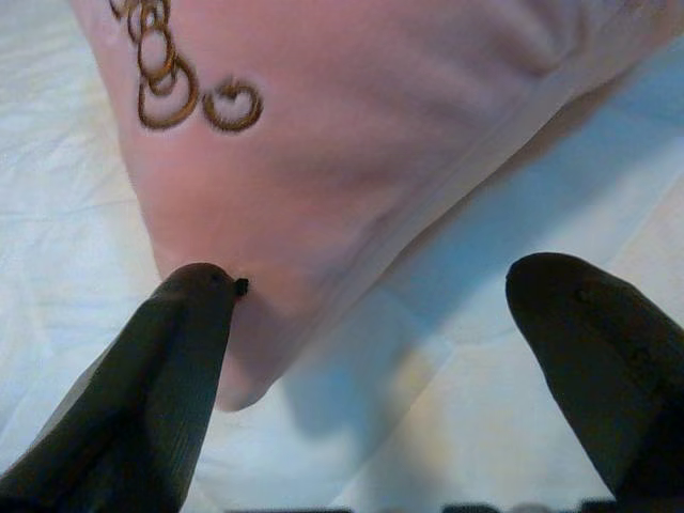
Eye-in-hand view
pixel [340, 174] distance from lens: 9 cm.
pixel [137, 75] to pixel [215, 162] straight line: 4 cm.
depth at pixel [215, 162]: 10 cm.
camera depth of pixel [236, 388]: 12 cm.
